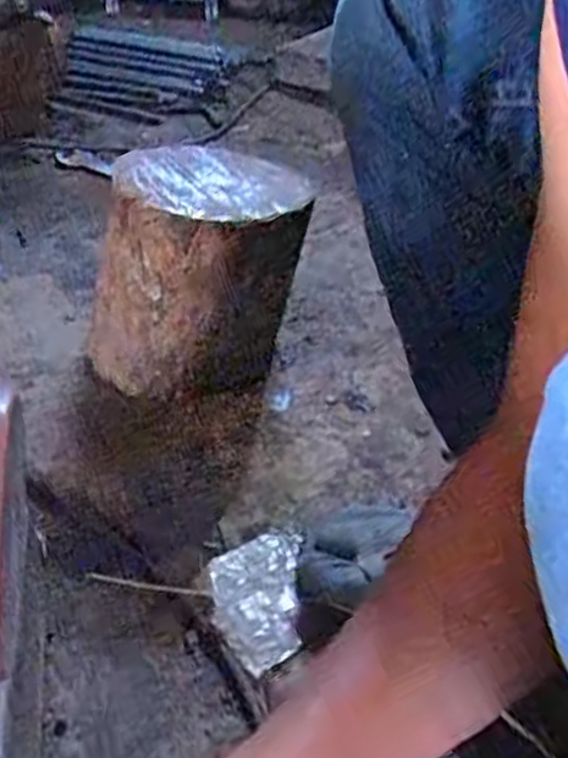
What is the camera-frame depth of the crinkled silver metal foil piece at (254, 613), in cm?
57.3
